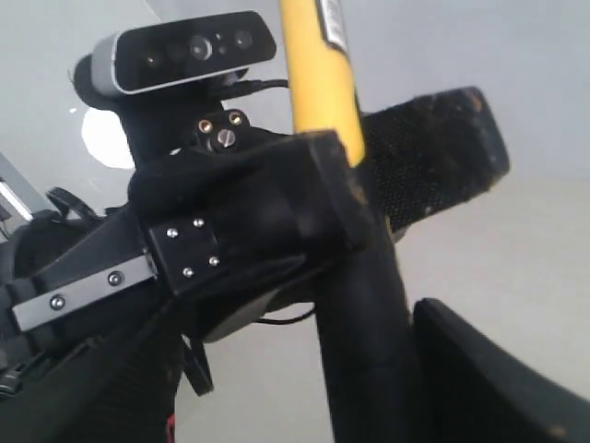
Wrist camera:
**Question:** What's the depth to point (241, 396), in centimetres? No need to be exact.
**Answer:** 77 centimetres

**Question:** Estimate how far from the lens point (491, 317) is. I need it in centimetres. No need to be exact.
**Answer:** 55 centimetres

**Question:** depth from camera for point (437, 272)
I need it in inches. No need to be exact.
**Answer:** 28 inches

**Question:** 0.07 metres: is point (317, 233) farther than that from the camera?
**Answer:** yes

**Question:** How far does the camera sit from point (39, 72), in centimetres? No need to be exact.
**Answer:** 188 centimetres

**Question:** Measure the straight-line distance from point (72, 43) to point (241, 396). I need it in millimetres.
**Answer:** 1713 millimetres

